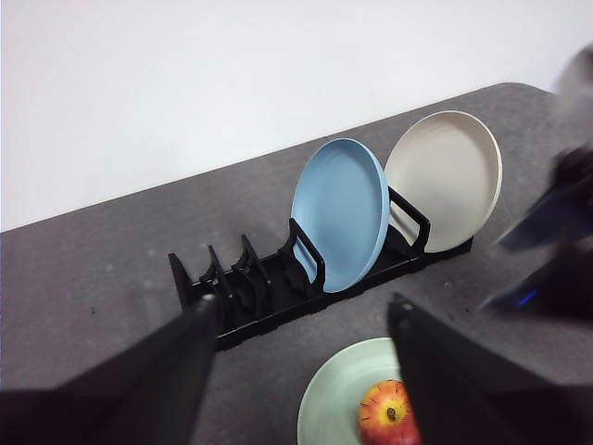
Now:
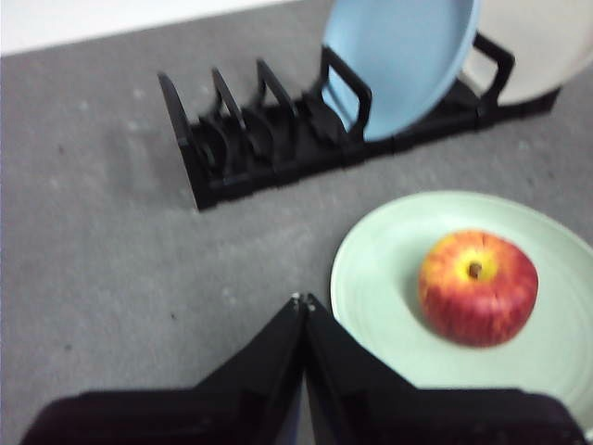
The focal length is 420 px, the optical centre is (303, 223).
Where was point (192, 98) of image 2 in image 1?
[193, 255]
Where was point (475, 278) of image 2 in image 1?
[391, 420]
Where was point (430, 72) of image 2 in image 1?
[364, 247]
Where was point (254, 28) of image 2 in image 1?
[241, 183]
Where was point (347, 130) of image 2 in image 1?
[311, 284]
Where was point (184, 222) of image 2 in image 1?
hidden
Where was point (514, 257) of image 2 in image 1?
hidden
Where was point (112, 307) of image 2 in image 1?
out of view
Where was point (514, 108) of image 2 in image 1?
[440, 253]
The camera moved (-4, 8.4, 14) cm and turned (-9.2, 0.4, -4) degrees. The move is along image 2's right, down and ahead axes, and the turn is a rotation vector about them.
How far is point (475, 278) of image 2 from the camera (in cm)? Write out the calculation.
In image 1: (391, 420)
Lens distortion: small
Corrected for the turn = (391, 420) rotated by (9.2, -0.4, 4) degrees = (372, 348)
Parallax in x = 372 - 475 = -103 px
Pixels from centre = 372 - 303 = 69 px
Depth = (focal length * move right - pixels from centre * move ahead) / parallax = (420 * (-4) - 69 * 14) / (-103) = (-1680 - 966) / (-103) = -2646 / (-103) = 25.7 cm
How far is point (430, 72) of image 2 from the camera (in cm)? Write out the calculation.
In image 1: (364, 247)
Lens distortion: small
Corrected for the turn = (364, 247) rotated by (9.2, -0.4, 4) degrees = (362, 184)
Parallax in y = 184 - 72 = 112 px
Pixels from centre = 184 - 223 = -39 px
Depth = (focal length * move down - pixels from centre * move ahead) / parallax = (420 * 8.4 - (-39) * 14) / 112 = (3528 - (-546)) / 112 = 4074 / 112 = 36.4 cm
